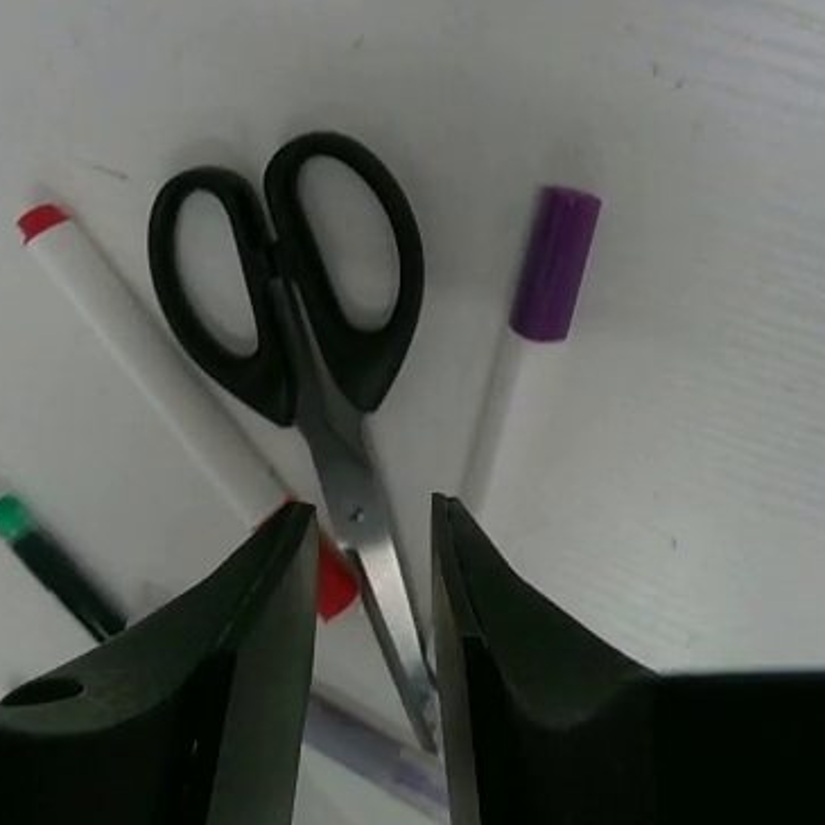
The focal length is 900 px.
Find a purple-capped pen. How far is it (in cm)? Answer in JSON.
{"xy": [527, 355], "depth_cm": 19.4}
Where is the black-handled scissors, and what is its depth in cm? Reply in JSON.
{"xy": [317, 371], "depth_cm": 20.6}
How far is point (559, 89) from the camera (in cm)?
17.6
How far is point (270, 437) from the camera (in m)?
0.220
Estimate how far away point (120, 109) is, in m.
0.204
